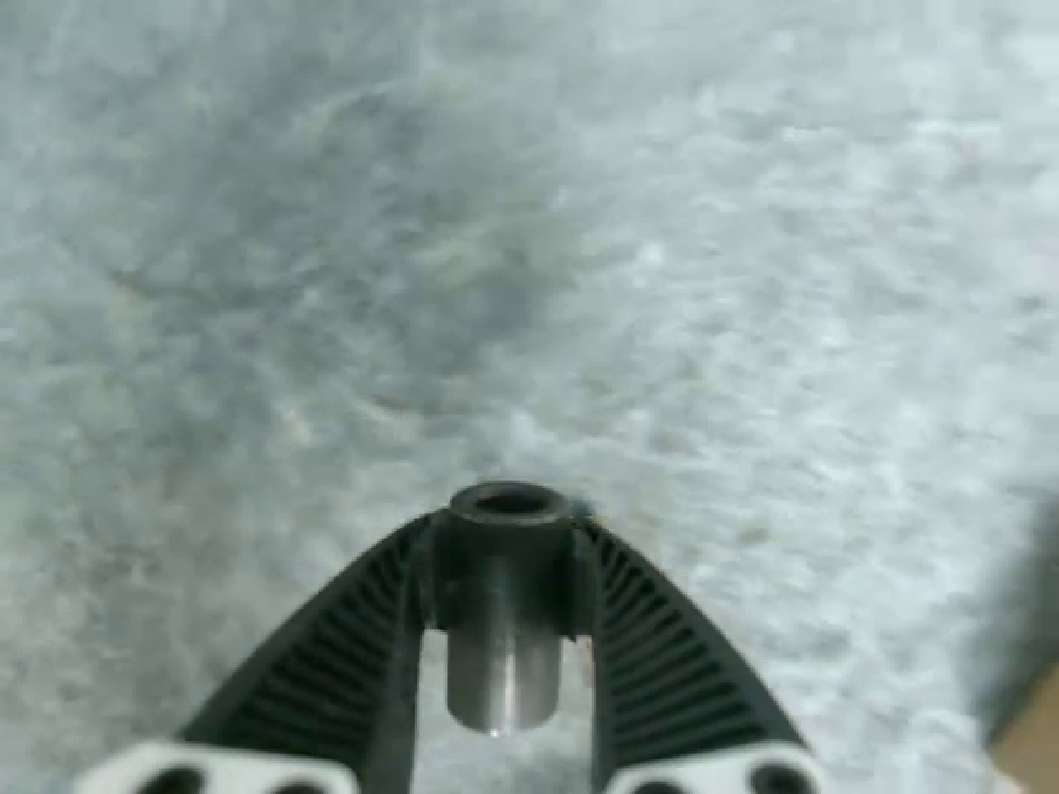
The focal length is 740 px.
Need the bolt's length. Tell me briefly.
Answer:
close to 4.0 centimetres
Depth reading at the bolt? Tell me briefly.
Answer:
Somewhere near 11.6 centimetres.
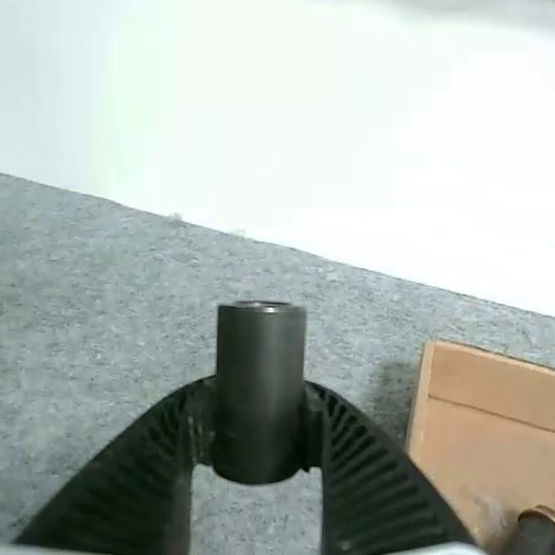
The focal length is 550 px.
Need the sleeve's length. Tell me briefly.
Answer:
close to 3.8 centimetres
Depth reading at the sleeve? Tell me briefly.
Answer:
Somewhere near 11.5 centimetres.
